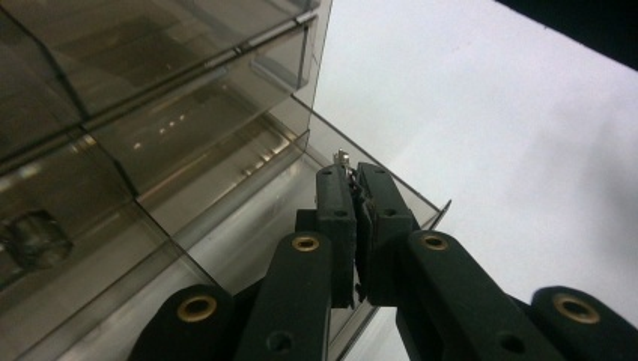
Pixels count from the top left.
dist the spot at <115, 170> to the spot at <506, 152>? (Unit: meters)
0.192 meters.
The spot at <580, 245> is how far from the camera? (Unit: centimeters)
16.0 centimeters.
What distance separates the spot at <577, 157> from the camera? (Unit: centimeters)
19.5 centimeters.
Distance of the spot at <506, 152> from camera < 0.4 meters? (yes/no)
Yes.
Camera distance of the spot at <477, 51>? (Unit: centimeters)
24.2 centimeters.
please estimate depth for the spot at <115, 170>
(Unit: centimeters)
8.3 centimeters.
